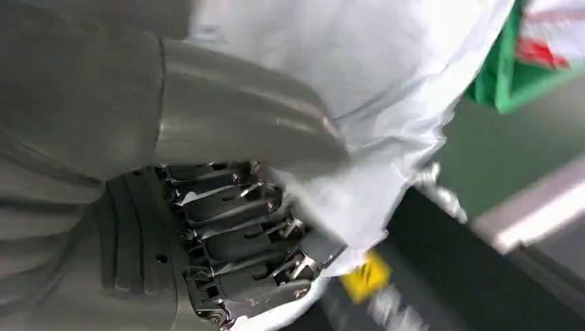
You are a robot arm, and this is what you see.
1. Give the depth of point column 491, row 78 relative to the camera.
Roughly 11.9 in.
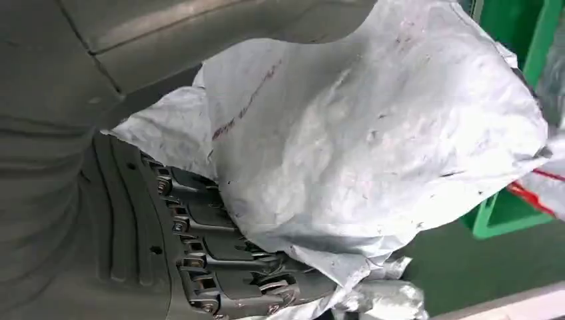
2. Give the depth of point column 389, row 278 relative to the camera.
Roughly 16.7 in.
